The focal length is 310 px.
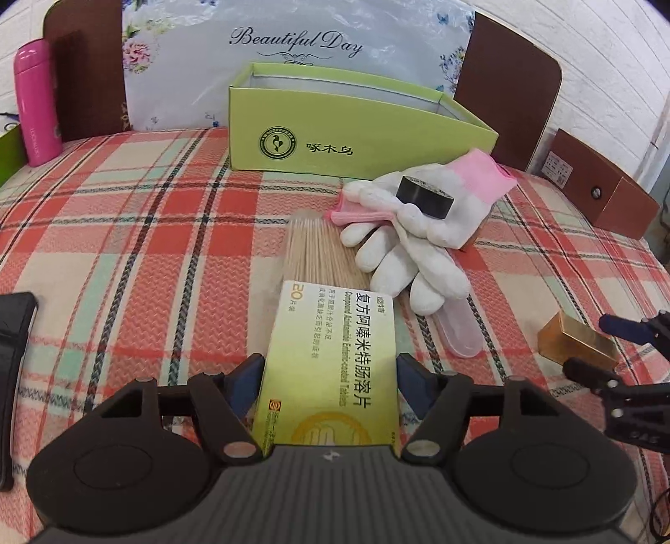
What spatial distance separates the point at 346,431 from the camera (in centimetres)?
11.3

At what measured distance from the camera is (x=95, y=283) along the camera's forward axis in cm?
17.2

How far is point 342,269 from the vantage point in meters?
0.214

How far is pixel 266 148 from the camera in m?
0.271

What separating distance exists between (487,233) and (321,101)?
8.33 inches

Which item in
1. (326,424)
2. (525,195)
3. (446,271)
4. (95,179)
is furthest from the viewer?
(525,195)

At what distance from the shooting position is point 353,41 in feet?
1.031

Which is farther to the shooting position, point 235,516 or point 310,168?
point 310,168

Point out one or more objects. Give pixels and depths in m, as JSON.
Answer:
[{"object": "yellow-green medicine box", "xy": [335, 368], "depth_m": 0.131}, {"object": "open green box", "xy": [335, 129], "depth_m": 0.264}, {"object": "black tape roll", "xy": [425, 196], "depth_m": 0.231}]

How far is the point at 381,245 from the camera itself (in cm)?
20.6

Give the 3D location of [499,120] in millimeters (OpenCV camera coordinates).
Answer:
(281, -271, 411)

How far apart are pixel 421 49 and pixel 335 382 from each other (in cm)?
43.2

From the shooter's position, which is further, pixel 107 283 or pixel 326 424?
pixel 107 283

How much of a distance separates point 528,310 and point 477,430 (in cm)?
13.7

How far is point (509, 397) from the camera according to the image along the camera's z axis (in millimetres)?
74

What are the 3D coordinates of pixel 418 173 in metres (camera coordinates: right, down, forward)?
(0.080, -0.100, 0.263)

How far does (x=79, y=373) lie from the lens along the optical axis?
0.130m
